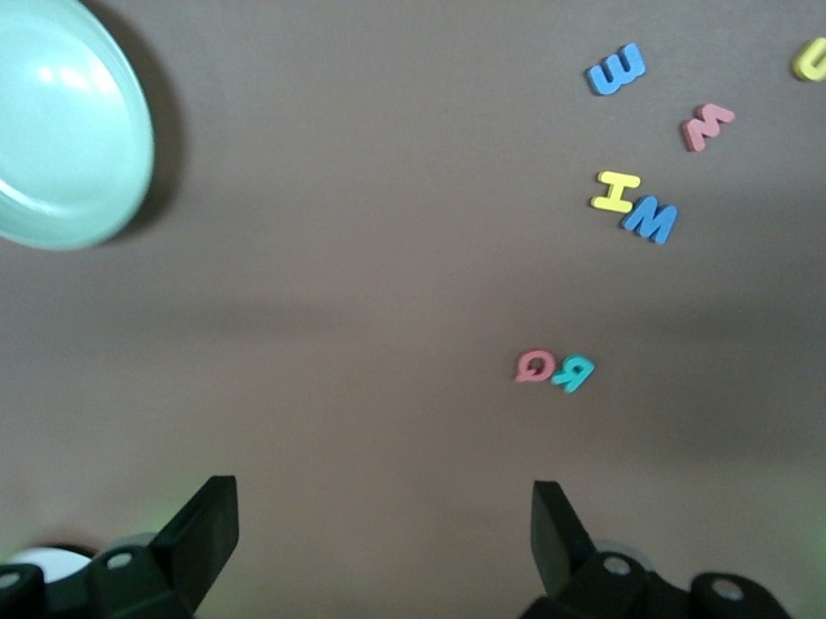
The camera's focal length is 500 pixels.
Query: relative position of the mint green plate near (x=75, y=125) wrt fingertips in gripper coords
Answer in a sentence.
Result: To touch the mint green plate, the robot must shift its gripper 0.262 m left, 0.192 m up and 0.248 m forward.
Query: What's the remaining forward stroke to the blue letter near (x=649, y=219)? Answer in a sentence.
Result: Counting only the direction the gripper points, the blue letter near (x=649, y=219) is ahead of the jaw tips by 0.258 m.
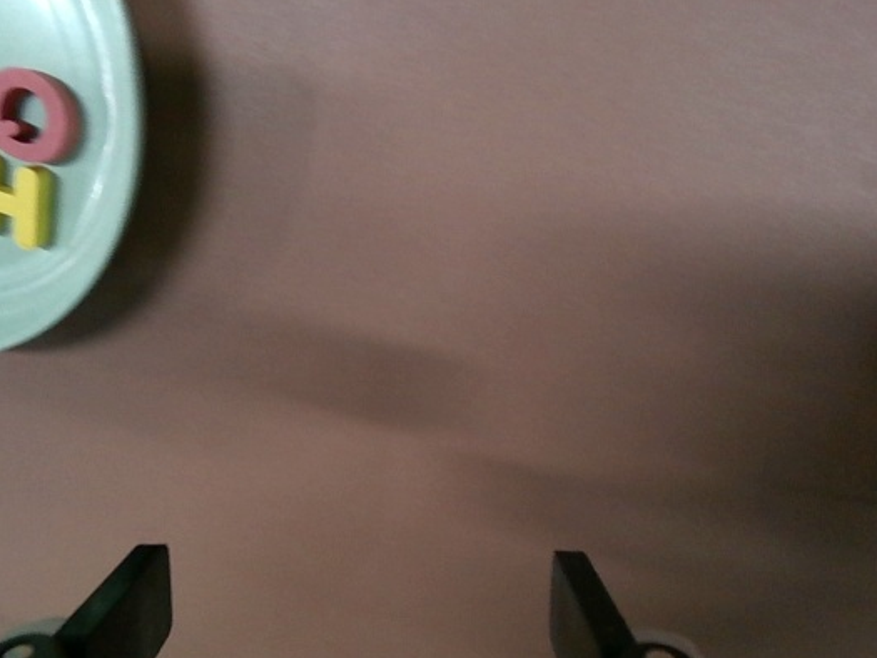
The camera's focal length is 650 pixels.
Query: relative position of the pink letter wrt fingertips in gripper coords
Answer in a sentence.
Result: To touch the pink letter, the robot must shift its gripper 0.133 m left, 0.130 m up and 0.076 m forward.
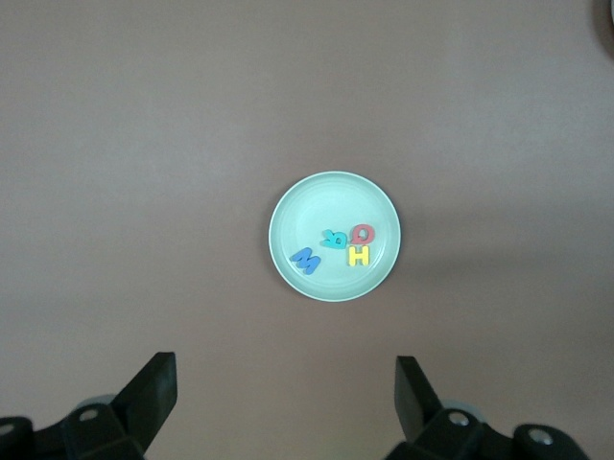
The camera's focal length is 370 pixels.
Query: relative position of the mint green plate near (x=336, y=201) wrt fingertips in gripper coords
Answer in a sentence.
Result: To touch the mint green plate, the robot must shift its gripper 0.050 m right, 0.076 m up and 0.418 m forward.
